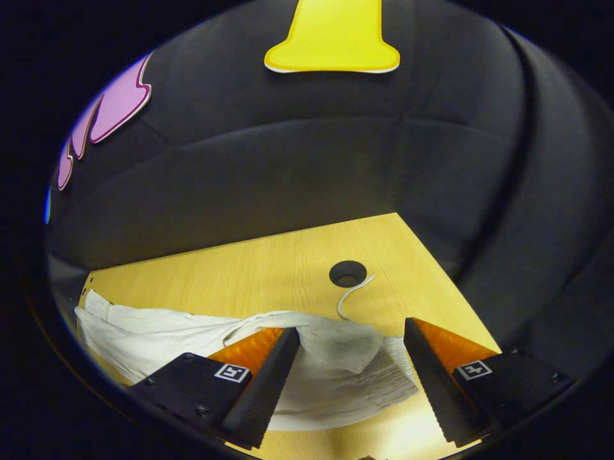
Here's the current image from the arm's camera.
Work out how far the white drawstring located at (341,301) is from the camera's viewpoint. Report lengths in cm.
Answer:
23.1 centimetres, roughly.
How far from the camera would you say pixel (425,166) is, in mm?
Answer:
Maybe 283 millimetres.
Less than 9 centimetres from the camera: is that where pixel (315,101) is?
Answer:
nope
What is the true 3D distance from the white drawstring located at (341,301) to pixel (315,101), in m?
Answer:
0.274 metres or so.
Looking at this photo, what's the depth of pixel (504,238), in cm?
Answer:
23.8 centimetres from the camera.
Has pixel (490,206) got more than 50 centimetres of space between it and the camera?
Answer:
nope
